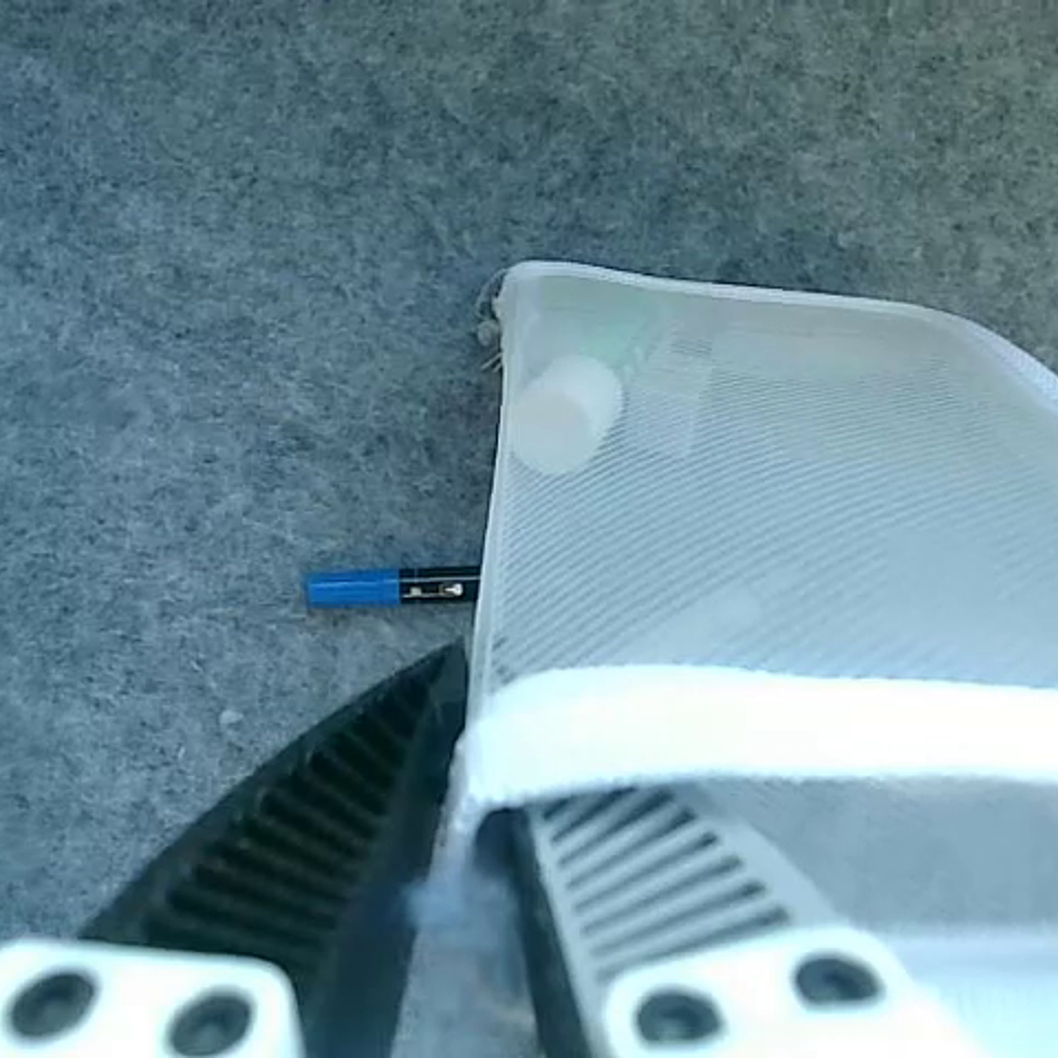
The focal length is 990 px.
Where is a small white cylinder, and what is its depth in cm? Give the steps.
Pixel: (565, 415)
Edges: (529, 468), (597, 362)
Size in pixels = sqrt((597 - 529)^2 + (468 - 362)^2) = 126 px
True size: about 3.4 cm
Distance from the camera = focal length * true size / size in pixels = 990 * 3.4 / 126 = 26.7 cm
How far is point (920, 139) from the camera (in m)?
0.287
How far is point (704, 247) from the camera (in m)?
0.281
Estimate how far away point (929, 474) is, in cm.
26.2
